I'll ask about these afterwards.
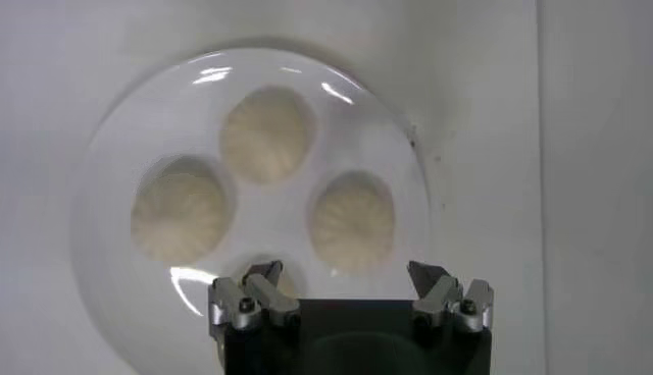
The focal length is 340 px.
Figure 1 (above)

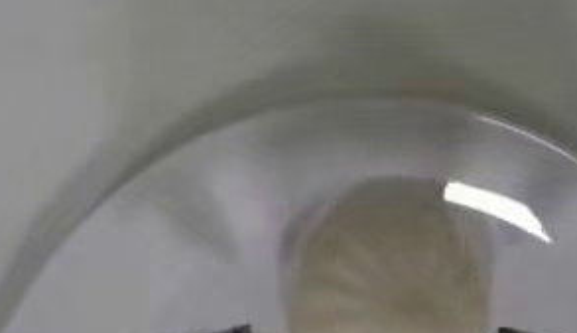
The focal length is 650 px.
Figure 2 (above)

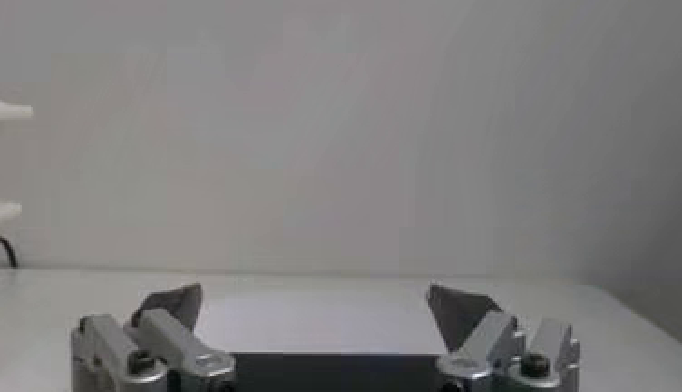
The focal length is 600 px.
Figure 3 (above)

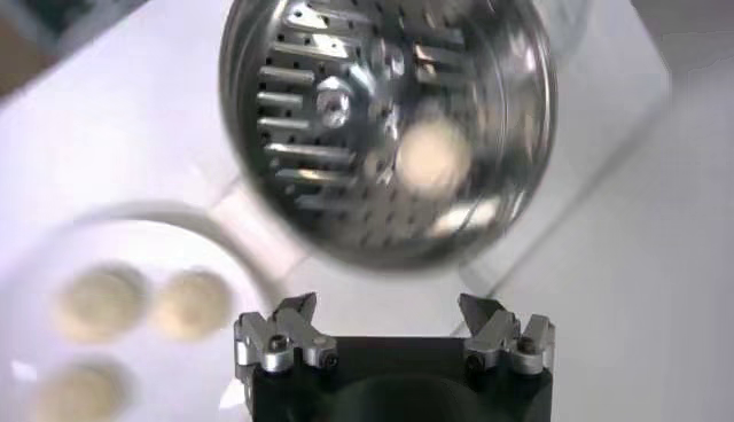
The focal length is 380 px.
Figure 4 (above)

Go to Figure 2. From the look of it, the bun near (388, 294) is 25.9 centimetres from the camera.
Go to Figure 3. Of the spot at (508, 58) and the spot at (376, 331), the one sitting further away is the spot at (508, 58).
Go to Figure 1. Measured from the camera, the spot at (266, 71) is 29.8 centimetres away.
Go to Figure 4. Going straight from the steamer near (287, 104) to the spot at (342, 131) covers 6.1 centimetres.
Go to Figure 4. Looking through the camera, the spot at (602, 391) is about 63.3 centimetres away.
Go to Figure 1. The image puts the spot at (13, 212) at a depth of 28.5 centimetres.
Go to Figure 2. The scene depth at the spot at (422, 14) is 27.2 centimetres.
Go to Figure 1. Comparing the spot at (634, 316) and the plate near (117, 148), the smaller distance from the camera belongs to the plate near (117, 148).
